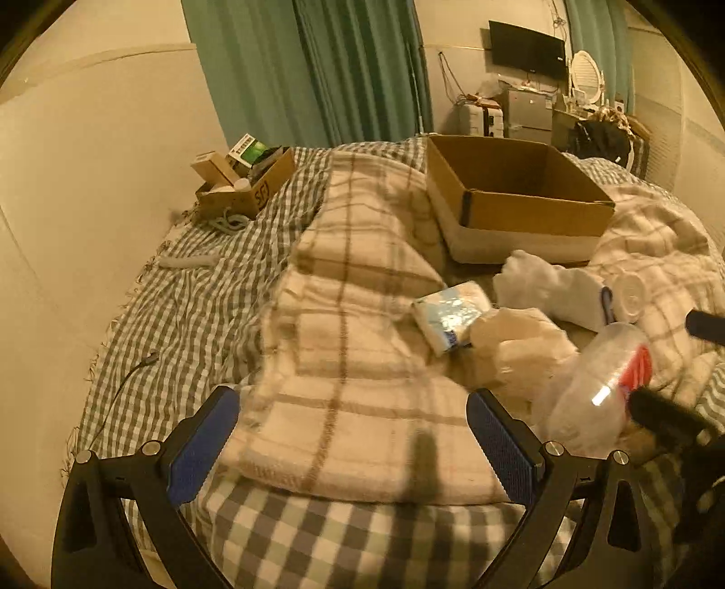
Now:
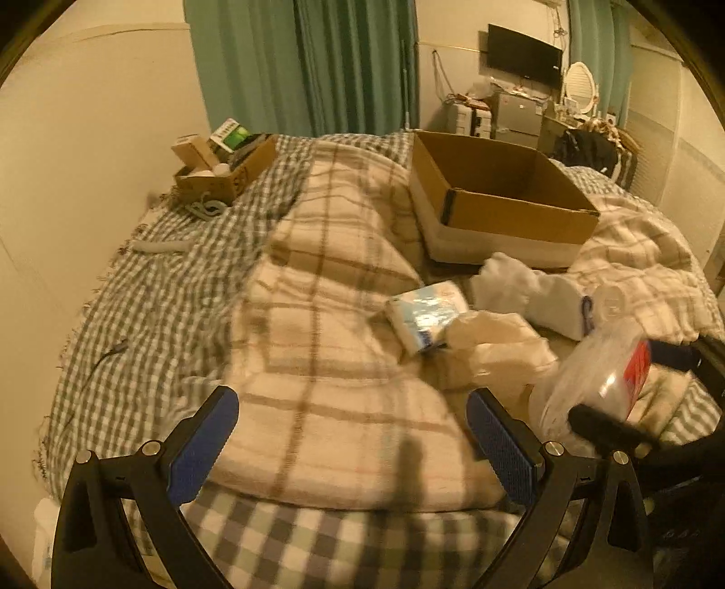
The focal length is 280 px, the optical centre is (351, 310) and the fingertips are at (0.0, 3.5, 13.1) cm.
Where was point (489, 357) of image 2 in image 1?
[510, 353]
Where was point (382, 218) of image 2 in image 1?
[403, 223]
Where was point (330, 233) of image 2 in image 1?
[353, 241]
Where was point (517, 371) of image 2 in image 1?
[539, 366]
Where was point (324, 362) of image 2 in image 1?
[353, 364]
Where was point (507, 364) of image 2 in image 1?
[528, 359]
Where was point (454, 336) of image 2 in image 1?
[477, 335]
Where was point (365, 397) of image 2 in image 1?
[393, 395]
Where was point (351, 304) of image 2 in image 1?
[377, 308]
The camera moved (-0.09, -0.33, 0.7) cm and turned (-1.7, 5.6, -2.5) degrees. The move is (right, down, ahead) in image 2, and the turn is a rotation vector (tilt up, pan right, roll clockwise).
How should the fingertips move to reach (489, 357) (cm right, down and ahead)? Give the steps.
In image 1: (510, 353)
Lens distortion: too large to triangulate
Depth ≈ 15.6 cm
Right of the camera ≈ 8.5 cm
Down from the camera ≈ 2.9 cm
Offset = (right, down, depth) - fingertips = (8.5, 2.9, 15.6) - (0.0, 3.5, 13.1) = (8.5, -0.6, 2.5) cm
Would closing now pinch that exact spot? no
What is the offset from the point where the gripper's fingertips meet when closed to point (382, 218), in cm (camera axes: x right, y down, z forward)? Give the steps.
In image 1: (403, 223)
Lens distortion: small
Corrected for the turn = (403, 223) rotated by (1.7, -5.6, 2.5) degrees = (379, 217)
Shift in x = 379 - 382 = -3 px, too small to triangulate
Depth ≈ 31.7 cm
Right of the camera ≈ 3.7 cm
Down from the camera ≈ -10.9 cm
Offset = (right, down, depth) - fingertips = (3.7, -10.9, 31.7) - (0.0, 3.5, 13.1) = (3.7, -14.4, 18.6) cm
Would closing now pinch that exact spot? no
